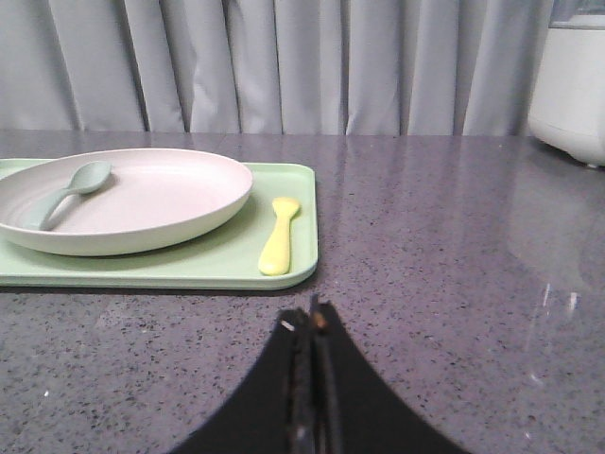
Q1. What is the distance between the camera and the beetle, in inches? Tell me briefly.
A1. The camera can't see the beetle from here.

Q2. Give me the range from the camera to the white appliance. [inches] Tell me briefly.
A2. The camera is 21.7 in from the white appliance.

